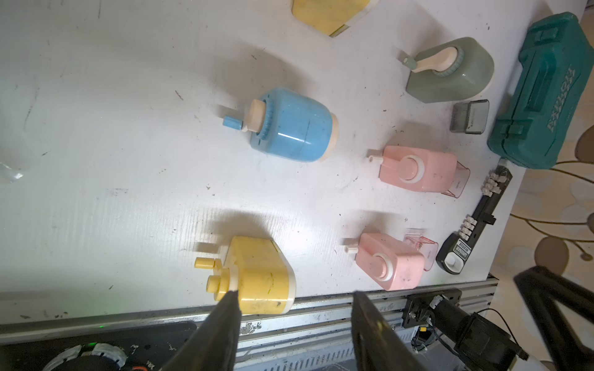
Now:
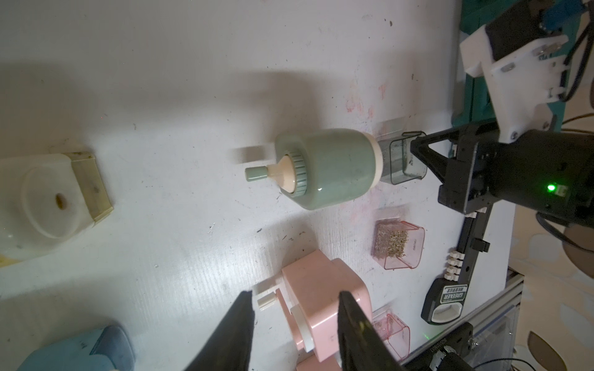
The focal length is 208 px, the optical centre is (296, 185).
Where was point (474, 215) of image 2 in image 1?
[490, 194]
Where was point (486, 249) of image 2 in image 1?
[492, 223]
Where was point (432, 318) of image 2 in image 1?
[444, 260]
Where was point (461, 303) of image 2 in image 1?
[463, 263]
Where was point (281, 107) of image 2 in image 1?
[425, 37]
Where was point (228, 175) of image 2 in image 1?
[387, 60]
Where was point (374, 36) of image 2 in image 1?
[480, 28]
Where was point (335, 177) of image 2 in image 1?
[478, 65]
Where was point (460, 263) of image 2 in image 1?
[472, 228]
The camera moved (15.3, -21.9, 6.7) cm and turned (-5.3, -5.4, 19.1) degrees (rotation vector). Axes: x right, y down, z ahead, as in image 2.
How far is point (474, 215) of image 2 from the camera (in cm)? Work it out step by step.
Match in image 1: (490, 194)
Lens distortion: small
Without the rotation = (490, 194) rotated by (5.3, 5.4, -19.1) degrees = (521, 100)
Shift in y = 100 − 215 = -115 px
Pixels from centre = 100 − 185 = -85 px
Depth = (focal length × move down − pixels from centre × move ahead) ÷ shift = (208 × (-21.9) − (-85) × 6.7) ÷ (-115) = (-4555.2 − (-569.5)) ÷ (-115) = -3985.7 ÷ (-115) = 34.7 cm
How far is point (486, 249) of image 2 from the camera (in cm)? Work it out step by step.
Match in image 1: (492, 223)
Lens distortion: small
Without the rotation = (492, 223) rotated by (5.3, 5.4, -19.1) degrees = (532, 130)
Shift in y = 130 − 249 = -119 px
Pixels from centre = 130 − 185 = -55 px
Depth = (focal length × move down − pixels from centre × move ahead) ÷ shift = (208 × (-21.9) − (-55) × 6.7) ÷ (-119) = (-4555.2 − (-368.5)) ÷ (-119) = -4186.7 ÷ (-119) = 35.2 cm
